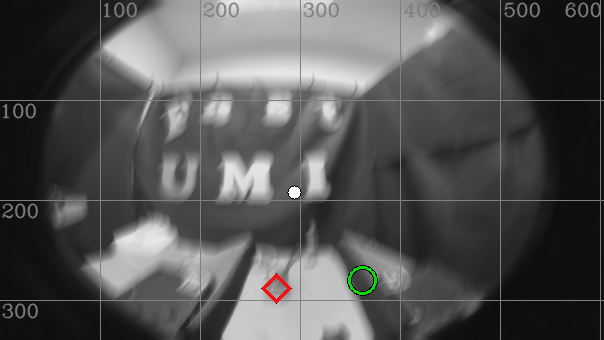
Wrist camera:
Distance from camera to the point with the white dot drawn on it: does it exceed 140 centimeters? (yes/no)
No.

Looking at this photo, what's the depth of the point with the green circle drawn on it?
7.9 centimeters.

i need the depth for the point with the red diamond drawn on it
39.9 centimeters.

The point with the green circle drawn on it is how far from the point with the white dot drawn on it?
102.2 centimeters.

